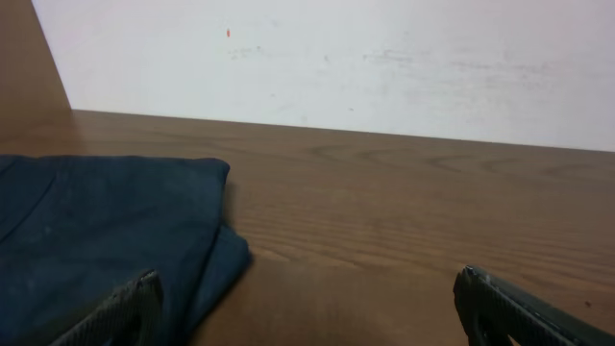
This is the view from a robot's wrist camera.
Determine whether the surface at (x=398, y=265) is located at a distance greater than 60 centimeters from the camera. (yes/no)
no
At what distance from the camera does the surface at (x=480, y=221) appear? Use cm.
39.3 centimeters
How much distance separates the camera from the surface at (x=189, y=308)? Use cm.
24.2 centimeters
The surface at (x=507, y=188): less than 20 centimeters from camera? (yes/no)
no
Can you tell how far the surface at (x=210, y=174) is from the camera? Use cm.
34.4 centimeters
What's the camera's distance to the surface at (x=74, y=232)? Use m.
0.246 meters
